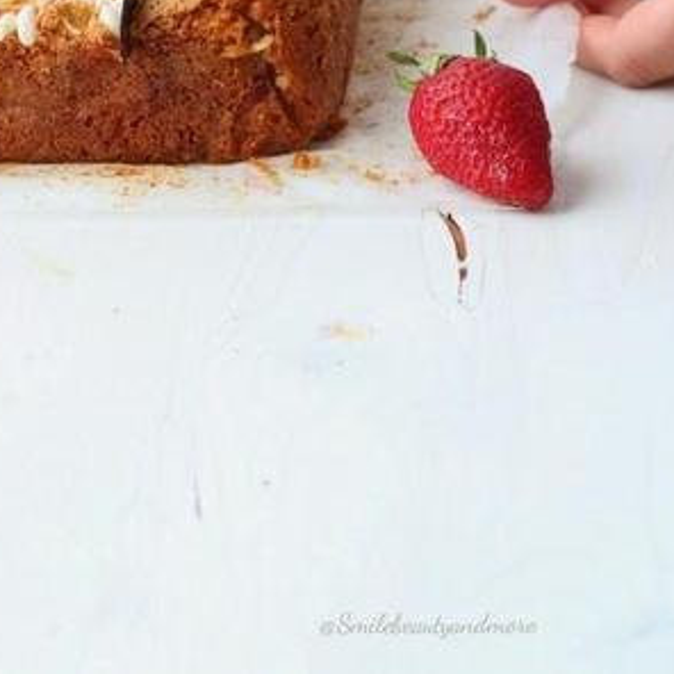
1. Depth reading at the red strawberry (meters)? Use a full sentence.
The depth of the red strawberry is 1.145 m.
2. How far are the red strawberry located at (481, 126) and the point at (258, 23) from each other (meters)? Use a full sentence.
A straight line from the red strawberry located at (481, 126) to the point at (258, 23) would be 0.086 m long.
3. Could you estimate how far the point at (531, 46) is from the camera (meters)? Use a full sentence.
Looking through the camera, the point at (531, 46) is about 1.277 m away.
4. What's the camera depth reading for the point at (308, 5) (meters)? Use a full sentence.
The depth of the point at (308, 5) is 1.187 m.
5. how far away is the point at (276, 55) from the camera in this shot
I need it in meters. Use a full sentence.
The distance from the camera to the point at (276, 55) is 1.177 m.
6. Need depth of the point at (258, 23) from the camera. I need it in meters. Use a full sentence.
Relative to the camera, the point at (258, 23) sits at a depth of 1.181 m.
7. If I drew a straight line from the point at (308, 5) to the point at (531, 46), how long would it be (meters)? Use a full sentence.
Going straight from the point at (308, 5) to the point at (531, 46) covers 0.118 m.
